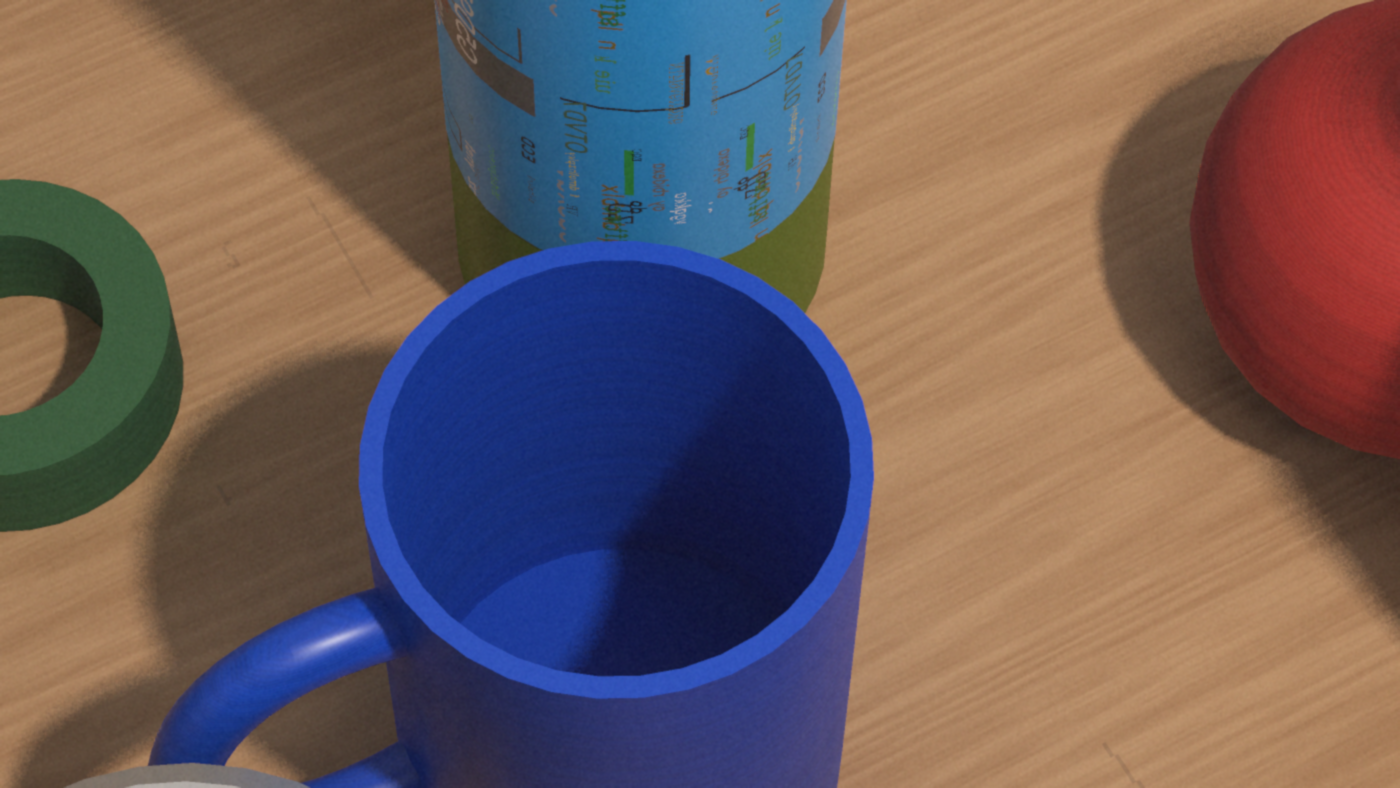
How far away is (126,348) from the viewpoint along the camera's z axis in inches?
22.43

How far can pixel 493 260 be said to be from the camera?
0.570 metres

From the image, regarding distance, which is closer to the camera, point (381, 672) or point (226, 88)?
point (381, 672)

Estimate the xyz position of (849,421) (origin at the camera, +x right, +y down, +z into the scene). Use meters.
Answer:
(0.019, 0.004, 0.483)

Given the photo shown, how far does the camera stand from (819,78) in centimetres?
53.3

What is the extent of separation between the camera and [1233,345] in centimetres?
56.1

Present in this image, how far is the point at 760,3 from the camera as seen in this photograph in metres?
0.499

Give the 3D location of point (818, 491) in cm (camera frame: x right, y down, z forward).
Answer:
(1.6, 1.4, 51.4)

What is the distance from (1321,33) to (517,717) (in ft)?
0.561

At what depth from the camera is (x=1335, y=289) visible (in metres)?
0.538

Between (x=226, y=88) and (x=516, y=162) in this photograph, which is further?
(x=226, y=88)

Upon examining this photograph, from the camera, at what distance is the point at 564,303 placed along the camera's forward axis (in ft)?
1.648

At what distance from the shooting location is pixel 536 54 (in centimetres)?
50.8

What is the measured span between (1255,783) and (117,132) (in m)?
0.213

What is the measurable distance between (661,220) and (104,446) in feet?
0.310

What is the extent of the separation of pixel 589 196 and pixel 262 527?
0.271 ft

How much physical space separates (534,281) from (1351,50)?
13.5cm

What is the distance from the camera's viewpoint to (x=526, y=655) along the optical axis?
22.14 inches

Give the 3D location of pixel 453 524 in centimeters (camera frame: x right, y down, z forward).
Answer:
(-3.6, 1.9, 53.6)

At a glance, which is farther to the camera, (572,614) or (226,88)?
(226,88)

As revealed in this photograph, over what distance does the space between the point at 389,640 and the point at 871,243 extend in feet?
0.488
